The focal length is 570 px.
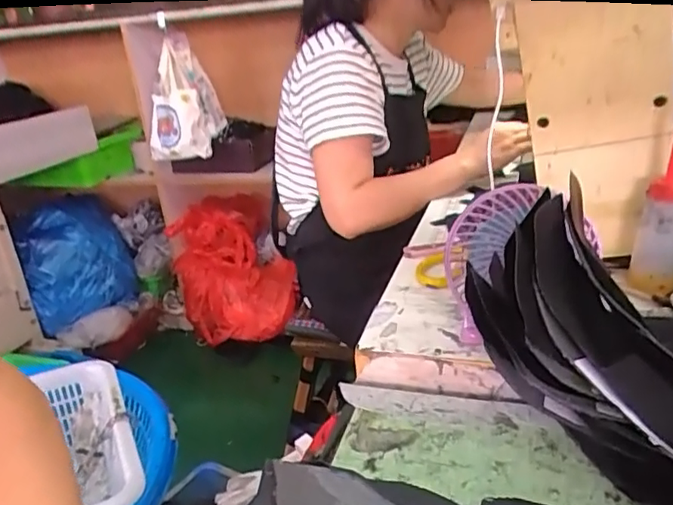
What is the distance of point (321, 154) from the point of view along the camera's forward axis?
0.916 metres

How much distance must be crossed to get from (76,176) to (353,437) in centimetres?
170.2

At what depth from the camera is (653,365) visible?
0.361 m

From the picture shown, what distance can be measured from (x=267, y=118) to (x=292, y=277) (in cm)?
55.3

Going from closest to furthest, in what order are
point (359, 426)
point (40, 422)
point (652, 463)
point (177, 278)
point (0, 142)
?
point (40, 422) → point (652, 463) → point (359, 426) → point (0, 142) → point (177, 278)

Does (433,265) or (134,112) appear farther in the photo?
(134,112)

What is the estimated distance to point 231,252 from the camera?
6.637ft

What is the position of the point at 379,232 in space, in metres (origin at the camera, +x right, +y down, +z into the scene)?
(0.071, -0.033, 0.934)

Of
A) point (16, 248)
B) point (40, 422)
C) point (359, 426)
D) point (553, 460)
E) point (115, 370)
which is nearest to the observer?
point (40, 422)

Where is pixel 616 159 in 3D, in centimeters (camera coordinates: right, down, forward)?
(28.5, -9.5, 58.0)

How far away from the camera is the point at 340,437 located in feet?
1.543

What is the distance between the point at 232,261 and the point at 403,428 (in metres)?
1.602

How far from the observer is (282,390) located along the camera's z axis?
6.234ft

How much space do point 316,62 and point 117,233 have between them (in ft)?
4.733

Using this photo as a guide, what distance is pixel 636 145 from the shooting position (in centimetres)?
57.7

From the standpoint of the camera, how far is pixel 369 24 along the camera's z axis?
0.862 metres

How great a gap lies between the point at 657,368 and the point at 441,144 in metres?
1.301

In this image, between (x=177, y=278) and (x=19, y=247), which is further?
(x=177, y=278)

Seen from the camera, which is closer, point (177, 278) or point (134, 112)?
point (134, 112)

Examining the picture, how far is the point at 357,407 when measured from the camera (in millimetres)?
498

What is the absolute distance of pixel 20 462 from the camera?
0.992ft

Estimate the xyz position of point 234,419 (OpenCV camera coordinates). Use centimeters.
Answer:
(-29.5, 48.4, 165.0)

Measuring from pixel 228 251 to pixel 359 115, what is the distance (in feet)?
4.174
